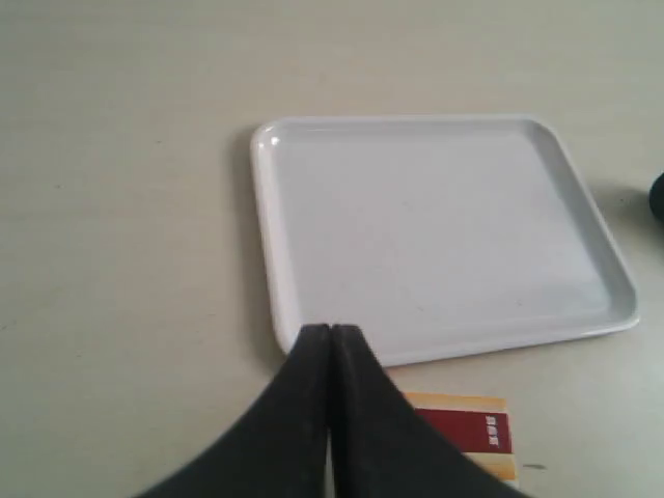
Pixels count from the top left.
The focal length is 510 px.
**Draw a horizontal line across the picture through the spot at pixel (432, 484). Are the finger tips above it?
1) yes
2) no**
1) yes

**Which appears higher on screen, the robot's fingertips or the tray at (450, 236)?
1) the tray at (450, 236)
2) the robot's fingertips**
1) the tray at (450, 236)

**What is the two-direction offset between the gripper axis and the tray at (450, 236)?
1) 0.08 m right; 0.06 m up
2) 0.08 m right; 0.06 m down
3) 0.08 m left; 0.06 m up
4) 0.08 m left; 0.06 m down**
2) 0.08 m right; 0.06 m down

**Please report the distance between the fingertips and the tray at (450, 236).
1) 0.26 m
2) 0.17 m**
1) 0.26 m

